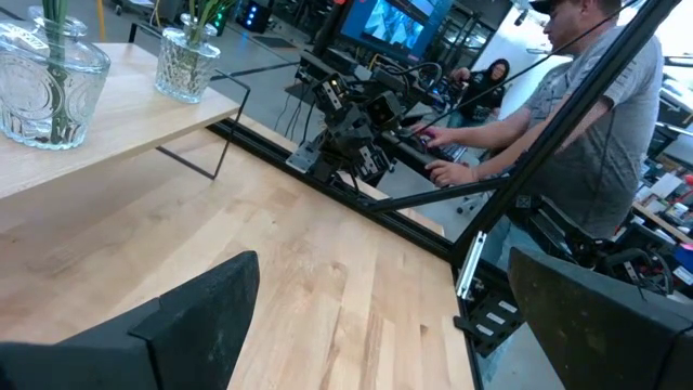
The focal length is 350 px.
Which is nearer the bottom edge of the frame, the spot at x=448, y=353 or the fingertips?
The spot at x=448, y=353 is nearer the bottom of the frame than the fingertips.
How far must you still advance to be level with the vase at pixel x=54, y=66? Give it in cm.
17.0 centimetres.
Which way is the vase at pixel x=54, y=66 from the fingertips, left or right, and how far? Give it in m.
For the vase at pixel x=54, y=66: 0.223 metres left.
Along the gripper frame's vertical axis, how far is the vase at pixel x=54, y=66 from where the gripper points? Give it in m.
Move 0.060 metres up.
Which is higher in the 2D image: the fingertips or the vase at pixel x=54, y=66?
In the 2D image, the vase at pixel x=54, y=66 appears higher than the fingertips.
